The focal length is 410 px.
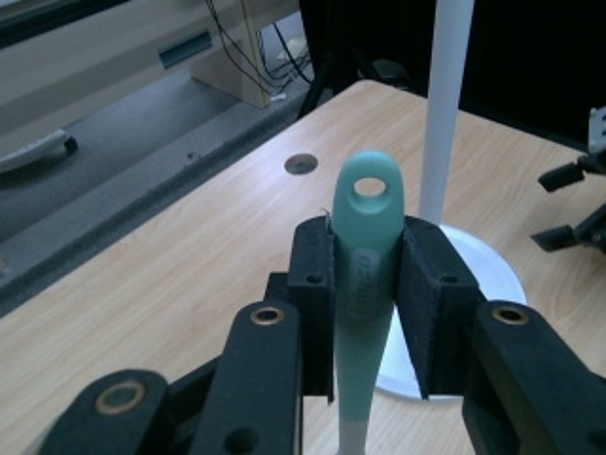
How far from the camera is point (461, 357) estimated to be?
0.255 ft

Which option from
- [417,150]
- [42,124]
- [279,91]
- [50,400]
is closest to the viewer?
[50,400]

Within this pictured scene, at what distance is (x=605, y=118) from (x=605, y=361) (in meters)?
0.218

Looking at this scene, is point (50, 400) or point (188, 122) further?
point (188, 122)

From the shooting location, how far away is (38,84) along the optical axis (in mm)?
1252

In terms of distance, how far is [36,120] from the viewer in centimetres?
129.4

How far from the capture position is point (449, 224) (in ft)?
1.593

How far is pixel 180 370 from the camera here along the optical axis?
16.19 inches

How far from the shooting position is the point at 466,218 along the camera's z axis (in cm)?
48.8

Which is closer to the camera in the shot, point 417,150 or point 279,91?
point 417,150

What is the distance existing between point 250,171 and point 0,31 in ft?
2.211

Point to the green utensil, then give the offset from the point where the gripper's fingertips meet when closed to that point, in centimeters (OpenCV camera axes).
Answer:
(366, 256), offset (0.0, -0.1, -1.5)

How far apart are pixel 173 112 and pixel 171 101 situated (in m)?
0.113

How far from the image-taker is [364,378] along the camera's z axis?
0.140 metres

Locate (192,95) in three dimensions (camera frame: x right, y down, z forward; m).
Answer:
(-0.539, -0.644, 2.034)

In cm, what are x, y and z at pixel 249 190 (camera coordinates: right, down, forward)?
(-7.4, -5.1, 57.7)

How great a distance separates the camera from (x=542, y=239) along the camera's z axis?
38.8 cm

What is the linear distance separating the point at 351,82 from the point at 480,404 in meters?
1.692
